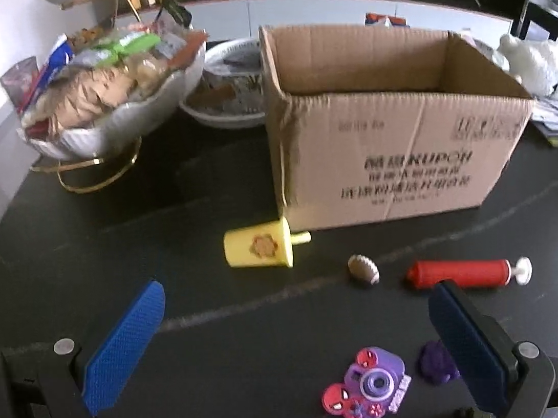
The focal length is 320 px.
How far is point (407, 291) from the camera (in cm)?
26.2
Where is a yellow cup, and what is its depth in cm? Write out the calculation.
Pixel: (264, 243)
Edges: (266, 265), (267, 223)
Size in pixels = √((267 − 266)² + (265 − 223)²) = 42 px
Physical size ≈ 3.6 cm
Depth = focal length × physical size / size in pixels = 320 × 3.6 / 42 = 27.4 cm
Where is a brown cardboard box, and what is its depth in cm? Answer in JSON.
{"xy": [386, 123], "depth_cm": 21.5}
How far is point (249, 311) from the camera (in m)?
0.25
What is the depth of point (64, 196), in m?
0.35
